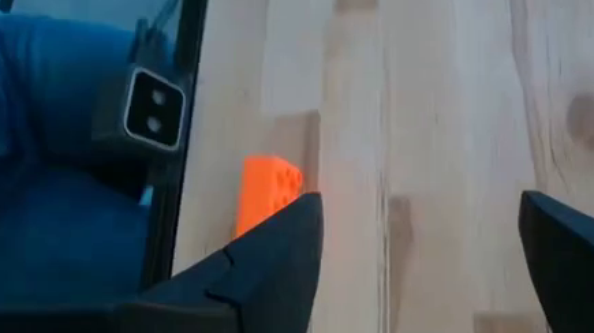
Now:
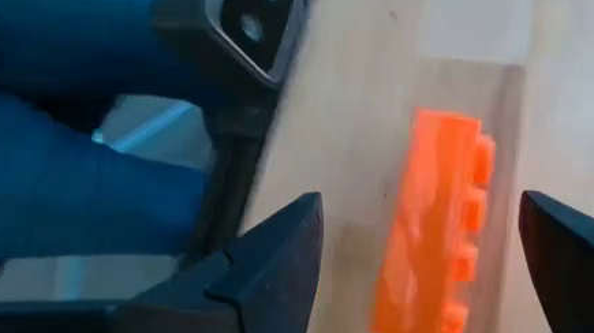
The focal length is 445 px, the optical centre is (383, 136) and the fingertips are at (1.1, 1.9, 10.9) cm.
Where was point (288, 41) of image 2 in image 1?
[185, 123]
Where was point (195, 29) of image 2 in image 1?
[116, 137]
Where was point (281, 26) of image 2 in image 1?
[177, 116]
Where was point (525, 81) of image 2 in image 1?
[320, 122]
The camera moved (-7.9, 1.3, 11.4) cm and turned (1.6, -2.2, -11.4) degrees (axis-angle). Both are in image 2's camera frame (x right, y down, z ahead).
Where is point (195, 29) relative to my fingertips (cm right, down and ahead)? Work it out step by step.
Same point in image 1: (116, 137)
Lens distortion: small
With the camera's turn undone = (116, 137) rotated by (-1.6, 2.2, 11.4) degrees = (143, 99)
Parallax in y = 99 - 29 = 70 px
Pixels from centre = 99 - 136 = -37 px
Depth = (focal length * move down - pixels from centre * move ahead) / parallax = (445 * 1.3 - (-37) * 11.4) / 70 = (578.5 - (-421.8)) / 70 = 1000.3 / 70 = 14.3 cm
Right of the camera = (x - centre x) * depth / focal length = (195 - 383) * 14.3 / 445 = -6.0 cm
Down from the camera = (y - centre y) * depth / focal length = (29 - 136) * 14.3 / 445 = -3.4 cm
From the fingertips = (right, down, depth) - fingertips = (-6.0, -3.4, 14.3) - (1.1, 1.9, 10.9) = (-7.1, -5.3, 3.4) cm
Between the fingers? no
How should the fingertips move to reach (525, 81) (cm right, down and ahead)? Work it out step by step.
Same point in image 1: (320, 122)
Lens distortion: small
With the camera's turn undone = (320, 122) rotated by (-1.6, 2.2, 11.4) degrees = (340, 124)
Parallax in x = 340 - 525 = -185 px
Pixels from centre = 340 - 383 = -43 px
Depth = (focal length * move right - pixels from centre * move ahead) / parallax = (445 * (-7.9) - (-43) * 11.4) / (-185) = (-3515.5 - (-490.2)) / (-185) = -3025.3 / (-185) = 16.4 cm
Right of the camera = (x - centre x) * depth / focal length = (525 - 383) * 16.4 / 445 = 5.2 cm
Down from the camera = (y - centre y) * depth / focal length = (81 - 136) * 16.4 / 445 = -2.0 cm
From the fingertips = (right, down, depth) - fingertips = (5.2, -2.0, 16.4) - (1.1, 1.9, 10.9) = (4.1, -3.9, 5.5) cm
Between the fingers? no
